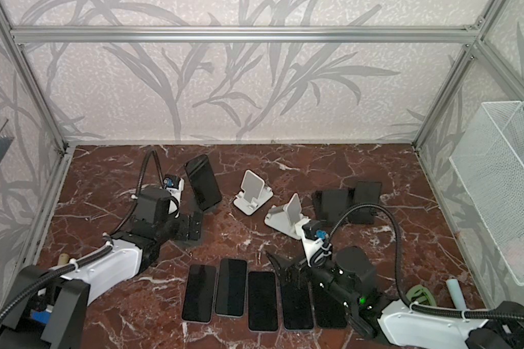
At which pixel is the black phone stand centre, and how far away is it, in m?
(330, 205), 1.005 m
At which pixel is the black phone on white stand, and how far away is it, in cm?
(232, 270), 96.4 cm
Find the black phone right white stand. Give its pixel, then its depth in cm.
(328, 305), 74.0 cm
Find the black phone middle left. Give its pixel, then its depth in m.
(199, 278), 0.945 m
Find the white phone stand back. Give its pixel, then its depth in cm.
(254, 193), 103.6 cm
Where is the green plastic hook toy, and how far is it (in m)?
(418, 295), 0.912 m
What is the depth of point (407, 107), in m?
1.193
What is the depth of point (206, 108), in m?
1.195
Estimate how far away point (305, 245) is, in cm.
75.4
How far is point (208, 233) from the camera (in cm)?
103.5
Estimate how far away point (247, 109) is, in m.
1.193
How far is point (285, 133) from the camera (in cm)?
127.2
